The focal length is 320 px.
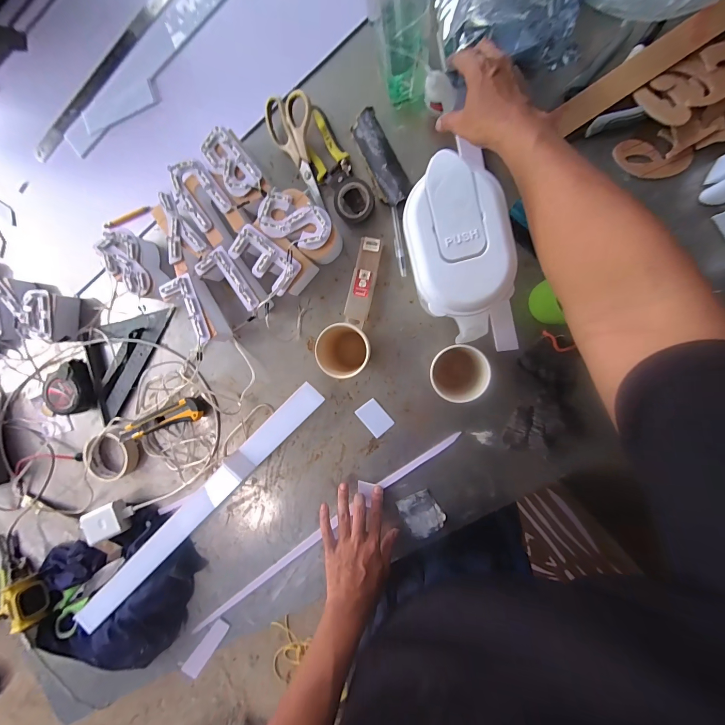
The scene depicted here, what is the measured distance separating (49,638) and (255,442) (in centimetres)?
61.4

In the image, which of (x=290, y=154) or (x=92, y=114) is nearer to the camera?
(x=290, y=154)

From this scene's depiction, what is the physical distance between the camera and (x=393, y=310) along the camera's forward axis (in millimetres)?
499

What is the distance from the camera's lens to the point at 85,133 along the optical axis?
1.782 feet

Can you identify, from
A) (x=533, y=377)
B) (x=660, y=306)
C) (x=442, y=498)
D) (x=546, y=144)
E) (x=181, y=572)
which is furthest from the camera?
(x=181, y=572)

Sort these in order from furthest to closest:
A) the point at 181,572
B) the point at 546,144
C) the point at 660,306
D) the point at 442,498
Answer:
the point at 181,572 → the point at 442,498 → the point at 546,144 → the point at 660,306

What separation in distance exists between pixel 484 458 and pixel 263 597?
464 mm

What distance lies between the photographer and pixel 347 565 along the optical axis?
0.45 metres

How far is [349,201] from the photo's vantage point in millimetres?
497

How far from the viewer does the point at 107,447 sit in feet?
2.00

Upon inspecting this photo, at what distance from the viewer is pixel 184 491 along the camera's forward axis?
576 mm

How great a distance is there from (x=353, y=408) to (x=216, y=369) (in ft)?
0.82

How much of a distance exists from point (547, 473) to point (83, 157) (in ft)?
3.01

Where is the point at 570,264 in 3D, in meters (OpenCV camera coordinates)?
(0.172, -0.082, 0.263)

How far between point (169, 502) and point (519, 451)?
614 millimetres

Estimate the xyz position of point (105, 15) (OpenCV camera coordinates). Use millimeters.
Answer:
(-428, -578, 530)

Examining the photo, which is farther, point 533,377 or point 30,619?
point 30,619

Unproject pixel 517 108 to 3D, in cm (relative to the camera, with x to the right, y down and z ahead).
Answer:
(15.8, -25.9, 32.4)

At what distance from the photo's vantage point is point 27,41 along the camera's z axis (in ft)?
1.80

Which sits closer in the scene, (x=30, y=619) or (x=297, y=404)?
(x=297, y=404)

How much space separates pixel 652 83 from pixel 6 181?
3.418 feet

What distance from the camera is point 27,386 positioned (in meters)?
0.62

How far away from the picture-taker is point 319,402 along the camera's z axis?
503 mm
